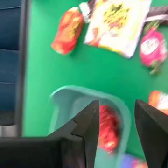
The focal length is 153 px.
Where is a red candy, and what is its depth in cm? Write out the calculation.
Location: (108, 127)
Edge pixels: (108, 152), (109, 107)
Size in pixels = √((109 - 108)² + (152 - 107)²) = 45 px
Real size ≈ 5.8 cm
Depth = focal length × real size / size in pixels = 153 × 5.8 / 45 = 19.7 cm
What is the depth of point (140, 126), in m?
0.094
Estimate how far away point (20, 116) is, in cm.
27.2
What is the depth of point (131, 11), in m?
0.214
